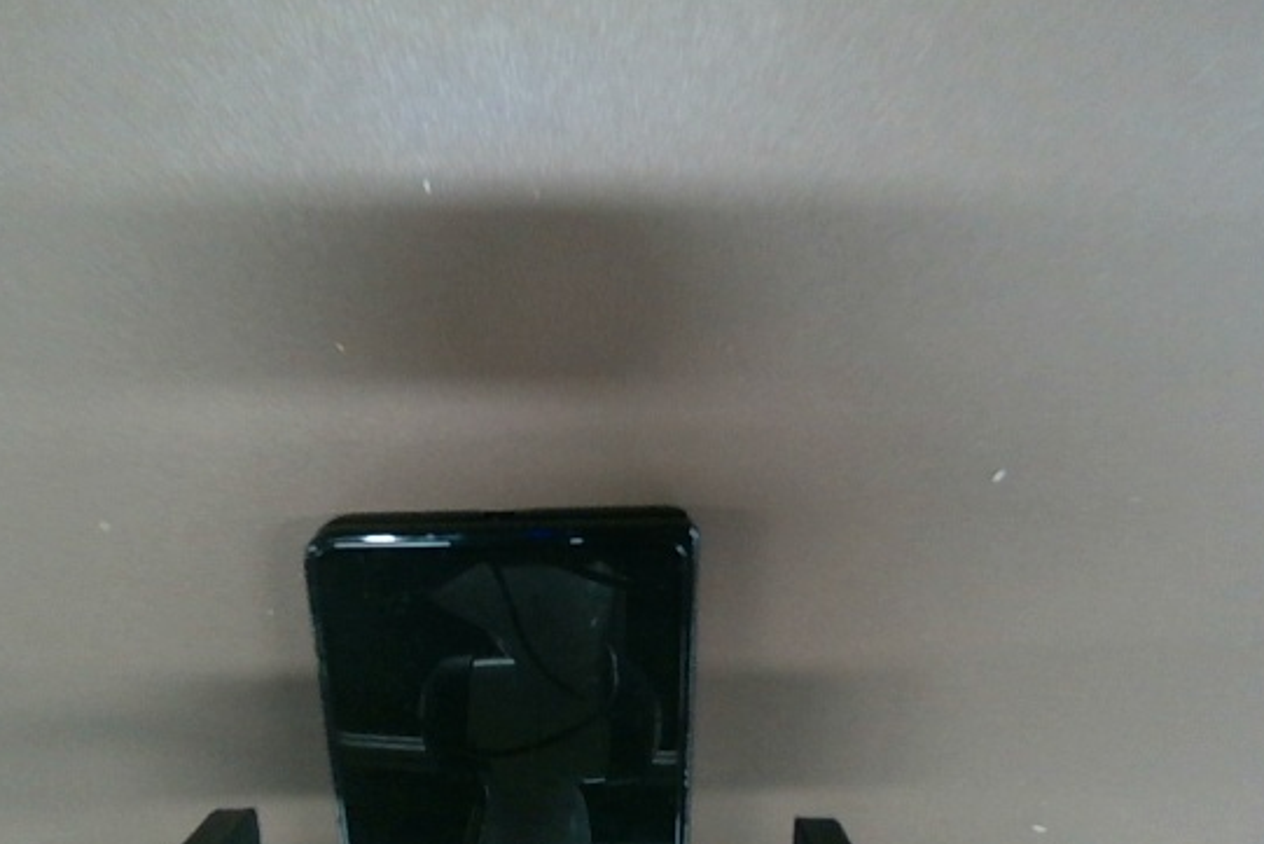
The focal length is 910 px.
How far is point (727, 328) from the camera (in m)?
0.16
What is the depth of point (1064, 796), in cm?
19.8
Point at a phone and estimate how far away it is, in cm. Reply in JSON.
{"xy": [508, 651], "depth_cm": 16.6}
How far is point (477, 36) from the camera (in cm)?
14.1
